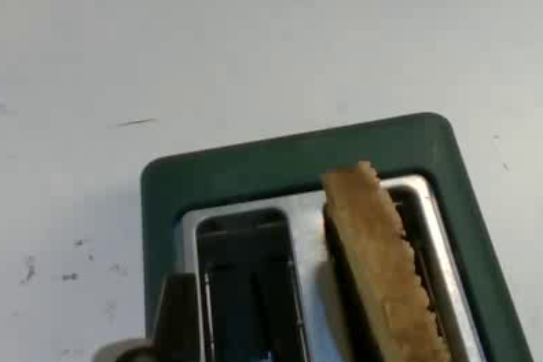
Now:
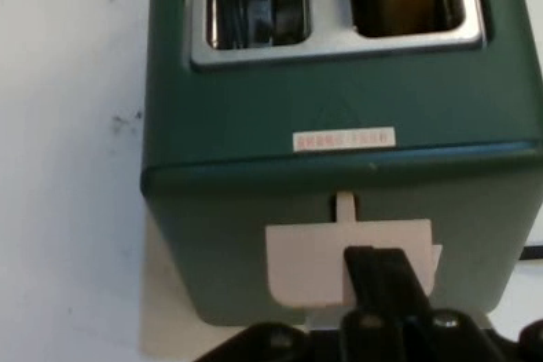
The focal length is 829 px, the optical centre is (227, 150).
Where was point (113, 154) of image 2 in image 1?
out of view
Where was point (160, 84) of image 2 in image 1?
out of view
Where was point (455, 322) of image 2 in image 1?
out of view
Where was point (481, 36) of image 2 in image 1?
out of view
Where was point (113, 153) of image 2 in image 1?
out of view
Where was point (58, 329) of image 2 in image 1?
out of view
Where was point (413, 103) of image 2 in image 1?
out of view
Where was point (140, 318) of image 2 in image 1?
out of view
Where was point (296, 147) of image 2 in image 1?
out of view
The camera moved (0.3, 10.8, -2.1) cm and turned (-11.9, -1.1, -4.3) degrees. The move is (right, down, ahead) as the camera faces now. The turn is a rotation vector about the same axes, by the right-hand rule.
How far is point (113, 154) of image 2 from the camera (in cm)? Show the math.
In image 1: out of view, so can't triangulate
Depth ≈ 44.9 cm
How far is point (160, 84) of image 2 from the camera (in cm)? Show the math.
In image 1: out of view, so can't triangulate
Depth ≈ 27.1 cm
